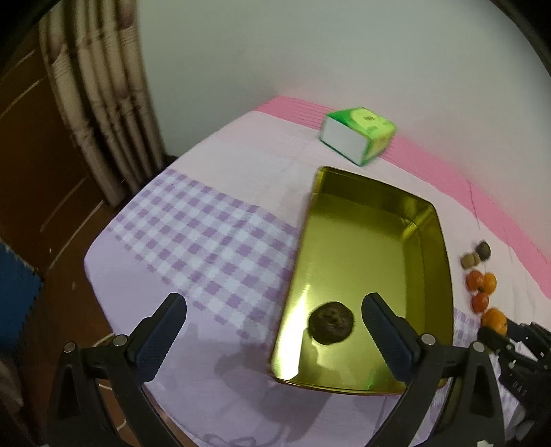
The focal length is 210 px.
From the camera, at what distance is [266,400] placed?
147 mm

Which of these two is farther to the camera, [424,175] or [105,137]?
[105,137]

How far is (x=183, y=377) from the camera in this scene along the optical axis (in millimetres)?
151

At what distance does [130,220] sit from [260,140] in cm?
25.4

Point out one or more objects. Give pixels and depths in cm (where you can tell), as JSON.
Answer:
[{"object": "green tissue box", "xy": [358, 134], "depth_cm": 29.8}, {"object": "tray", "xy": [444, 275], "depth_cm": 18.0}, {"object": "curtain", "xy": [103, 103]}, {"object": "checked cloth", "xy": [213, 233], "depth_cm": 23.9}, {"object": "dark fruit", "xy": [331, 323], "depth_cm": 16.9}]

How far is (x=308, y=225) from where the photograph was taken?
0.252 metres

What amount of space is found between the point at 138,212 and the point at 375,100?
540mm

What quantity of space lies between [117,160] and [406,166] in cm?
106.8

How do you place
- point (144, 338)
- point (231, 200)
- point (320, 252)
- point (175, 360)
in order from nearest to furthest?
point (144, 338) < point (175, 360) < point (320, 252) < point (231, 200)

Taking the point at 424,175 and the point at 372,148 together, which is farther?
the point at 424,175

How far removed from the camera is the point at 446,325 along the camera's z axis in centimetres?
14.9

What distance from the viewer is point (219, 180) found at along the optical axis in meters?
0.289

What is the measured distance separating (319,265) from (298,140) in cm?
24.6

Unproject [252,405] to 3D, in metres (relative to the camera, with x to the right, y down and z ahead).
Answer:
(-0.020, 0.154, 0.143)

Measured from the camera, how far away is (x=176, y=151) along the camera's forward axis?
941 millimetres

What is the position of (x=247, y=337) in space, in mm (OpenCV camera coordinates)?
(-25, 96, 180)

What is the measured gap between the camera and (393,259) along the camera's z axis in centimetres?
23.5

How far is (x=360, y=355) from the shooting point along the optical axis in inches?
6.80
